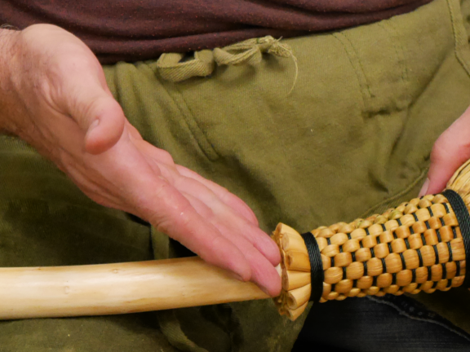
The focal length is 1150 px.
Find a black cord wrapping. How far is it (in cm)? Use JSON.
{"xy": [466, 236], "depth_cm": 72.8}
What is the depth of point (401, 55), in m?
0.833
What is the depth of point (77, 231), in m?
0.788
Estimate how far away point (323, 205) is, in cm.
81.8
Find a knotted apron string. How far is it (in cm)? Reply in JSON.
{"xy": [220, 57], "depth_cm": 76.8}
